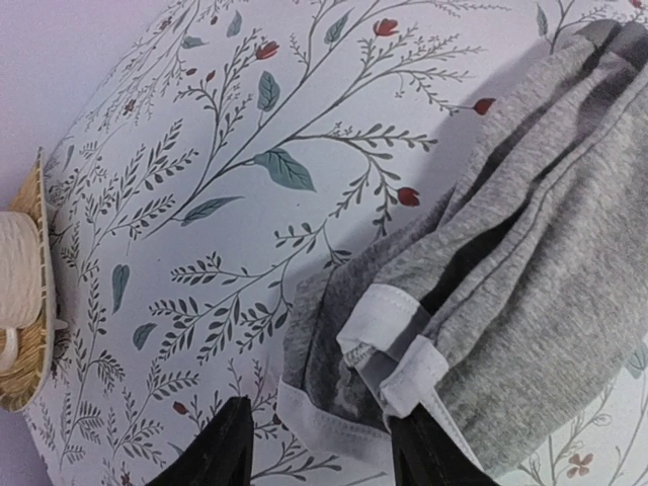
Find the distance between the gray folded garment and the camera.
~9.1 cm
